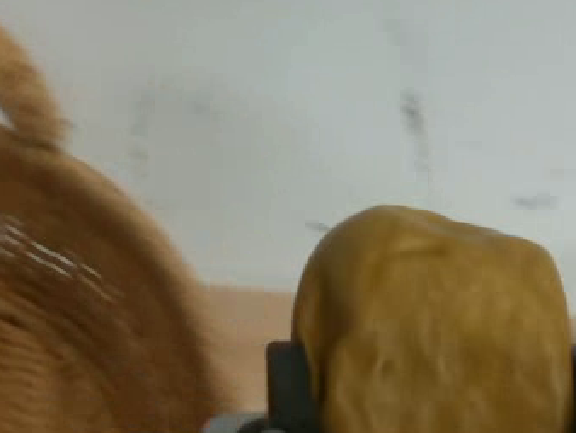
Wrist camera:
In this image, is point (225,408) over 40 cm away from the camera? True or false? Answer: false
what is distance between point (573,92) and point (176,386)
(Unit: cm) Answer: Close to 20.2 cm.
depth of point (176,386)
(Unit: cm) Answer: Estimated at 34.0 cm.
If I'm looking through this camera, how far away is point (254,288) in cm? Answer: It's roughly 39.0 cm from the lens.
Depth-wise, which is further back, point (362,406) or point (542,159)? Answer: The more distant is point (542,159).
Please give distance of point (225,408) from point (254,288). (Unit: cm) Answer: It comes to 9.6 cm.
